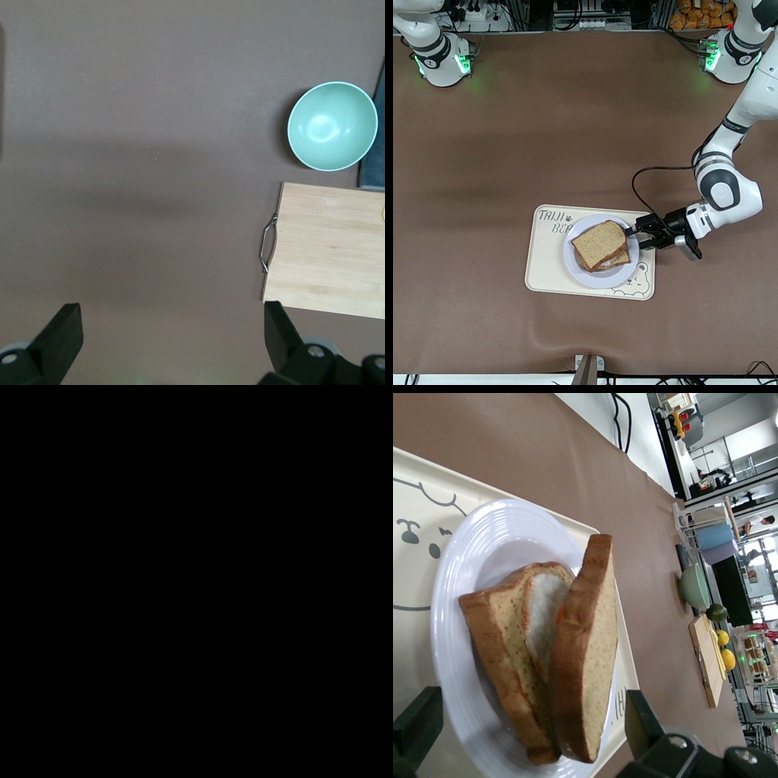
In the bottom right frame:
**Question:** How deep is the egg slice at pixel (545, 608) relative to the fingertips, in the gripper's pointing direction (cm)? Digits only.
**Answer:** 5.4

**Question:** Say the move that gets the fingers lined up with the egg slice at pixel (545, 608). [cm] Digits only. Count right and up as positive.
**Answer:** 0.4, 4.4

